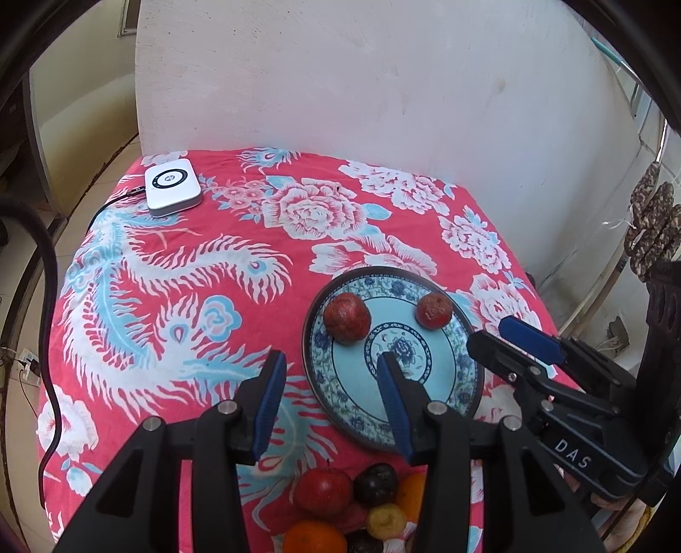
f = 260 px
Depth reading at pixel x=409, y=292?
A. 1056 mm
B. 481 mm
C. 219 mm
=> C. 219 mm
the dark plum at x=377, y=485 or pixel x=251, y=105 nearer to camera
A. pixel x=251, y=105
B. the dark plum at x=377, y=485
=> B. the dark plum at x=377, y=485
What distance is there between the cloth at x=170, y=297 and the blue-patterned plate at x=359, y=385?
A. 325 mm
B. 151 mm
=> B. 151 mm
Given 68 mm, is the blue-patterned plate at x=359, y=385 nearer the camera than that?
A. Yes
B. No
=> B. No
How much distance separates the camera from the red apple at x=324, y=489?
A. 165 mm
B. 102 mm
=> B. 102 mm
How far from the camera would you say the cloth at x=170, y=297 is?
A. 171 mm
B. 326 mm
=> A. 171 mm
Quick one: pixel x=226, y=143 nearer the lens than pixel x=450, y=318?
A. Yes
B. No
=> B. No
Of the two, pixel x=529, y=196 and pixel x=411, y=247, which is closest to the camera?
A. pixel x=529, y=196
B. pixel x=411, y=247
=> B. pixel x=411, y=247
